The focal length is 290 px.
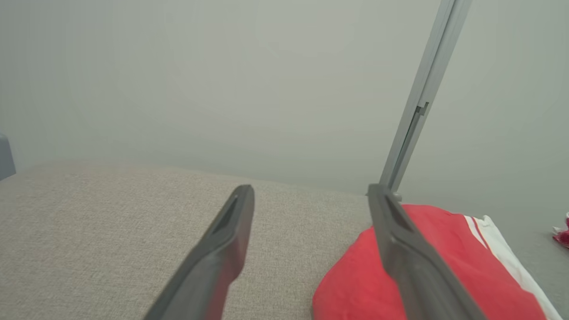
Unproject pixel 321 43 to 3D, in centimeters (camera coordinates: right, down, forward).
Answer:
(8.2, -25.7, 63.2)

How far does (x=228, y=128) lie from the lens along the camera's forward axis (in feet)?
2.366

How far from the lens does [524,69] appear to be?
0.639 metres

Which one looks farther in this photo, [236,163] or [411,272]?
[236,163]

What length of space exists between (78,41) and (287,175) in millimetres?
547

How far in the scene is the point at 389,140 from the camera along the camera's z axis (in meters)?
0.726

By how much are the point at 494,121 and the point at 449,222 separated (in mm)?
548

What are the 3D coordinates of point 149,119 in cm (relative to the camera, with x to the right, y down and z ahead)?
(-31.4, -9.4, 71.6)

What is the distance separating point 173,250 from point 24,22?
2.185ft

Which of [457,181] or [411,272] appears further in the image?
[457,181]

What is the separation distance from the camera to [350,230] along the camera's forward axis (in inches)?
14.39

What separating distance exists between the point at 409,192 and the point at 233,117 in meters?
0.520

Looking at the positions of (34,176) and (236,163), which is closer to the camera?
(34,176)

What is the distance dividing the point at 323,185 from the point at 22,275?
0.615 meters

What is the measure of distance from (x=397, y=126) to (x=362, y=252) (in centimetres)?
52.1

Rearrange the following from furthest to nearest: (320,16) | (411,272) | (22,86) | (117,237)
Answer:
(22,86) > (320,16) > (117,237) > (411,272)

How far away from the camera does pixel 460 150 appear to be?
0.737 m

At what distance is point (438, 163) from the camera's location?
2.487ft

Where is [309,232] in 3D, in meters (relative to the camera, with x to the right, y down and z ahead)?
(0.030, 0.087, 0.348)

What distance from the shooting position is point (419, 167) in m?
0.767

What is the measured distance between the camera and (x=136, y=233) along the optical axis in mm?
312

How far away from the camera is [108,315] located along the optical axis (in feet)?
0.746

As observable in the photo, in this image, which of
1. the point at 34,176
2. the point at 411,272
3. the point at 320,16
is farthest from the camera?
the point at 320,16
